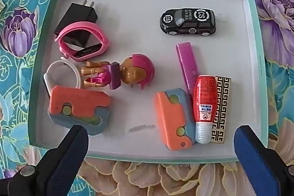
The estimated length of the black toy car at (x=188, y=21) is 0.071 meters.
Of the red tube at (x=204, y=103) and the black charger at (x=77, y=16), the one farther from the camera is the black charger.
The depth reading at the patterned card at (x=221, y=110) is 0.235 meters.
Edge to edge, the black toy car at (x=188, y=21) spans 0.033 meters.
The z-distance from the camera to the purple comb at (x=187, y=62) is 0.255 meters.
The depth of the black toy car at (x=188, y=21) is 0.251 meters.
